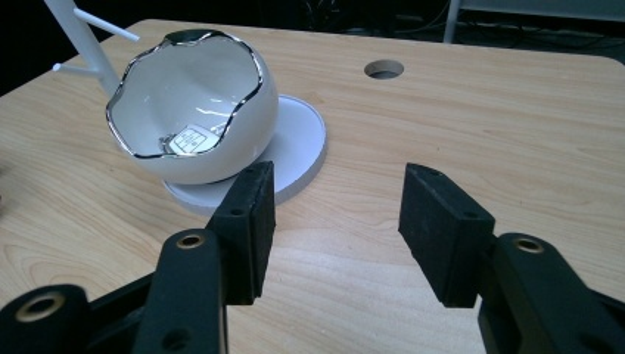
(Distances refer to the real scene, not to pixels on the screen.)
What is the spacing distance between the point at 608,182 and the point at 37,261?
0.474 metres

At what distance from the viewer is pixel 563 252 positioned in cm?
21.8

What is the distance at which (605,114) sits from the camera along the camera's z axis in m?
0.305

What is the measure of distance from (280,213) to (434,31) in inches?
73.48

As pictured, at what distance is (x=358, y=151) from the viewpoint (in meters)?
0.311

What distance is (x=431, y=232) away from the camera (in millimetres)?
84

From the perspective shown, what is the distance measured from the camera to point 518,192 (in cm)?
25.5

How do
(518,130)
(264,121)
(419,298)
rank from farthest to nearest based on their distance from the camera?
(518,130) → (264,121) → (419,298)

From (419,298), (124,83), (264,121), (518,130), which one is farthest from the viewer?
(518,130)

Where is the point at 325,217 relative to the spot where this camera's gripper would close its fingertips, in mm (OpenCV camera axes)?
(2, 27, 151)

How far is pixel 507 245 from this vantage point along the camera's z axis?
2.62 inches

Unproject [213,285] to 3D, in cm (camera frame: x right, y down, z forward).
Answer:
(-1.7, 1.9, 5.6)

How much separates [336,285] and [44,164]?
0.364 metres

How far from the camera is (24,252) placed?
279 millimetres

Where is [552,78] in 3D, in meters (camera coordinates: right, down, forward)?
(0.266, -0.108, 0.352)

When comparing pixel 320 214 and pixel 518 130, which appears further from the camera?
pixel 518 130

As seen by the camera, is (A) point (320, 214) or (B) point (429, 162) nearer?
(A) point (320, 214)

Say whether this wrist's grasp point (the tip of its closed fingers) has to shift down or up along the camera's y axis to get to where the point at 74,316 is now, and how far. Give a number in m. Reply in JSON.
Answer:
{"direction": "down", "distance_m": 0.017}

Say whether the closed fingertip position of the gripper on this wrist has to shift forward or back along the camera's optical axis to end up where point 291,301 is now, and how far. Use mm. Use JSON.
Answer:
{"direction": "forward", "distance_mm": 107}

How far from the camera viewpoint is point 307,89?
39.9cm

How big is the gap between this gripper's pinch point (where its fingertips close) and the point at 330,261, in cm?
13.6

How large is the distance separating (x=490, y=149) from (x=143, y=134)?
312mm

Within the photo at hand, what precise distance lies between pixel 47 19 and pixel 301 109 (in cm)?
77.6

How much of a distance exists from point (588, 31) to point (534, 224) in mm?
2013

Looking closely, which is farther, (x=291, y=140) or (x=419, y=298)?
(x=291, y=140)

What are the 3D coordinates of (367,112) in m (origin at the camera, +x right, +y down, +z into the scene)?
(0.061, -0.070, 0.351)

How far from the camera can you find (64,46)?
2.538 feet
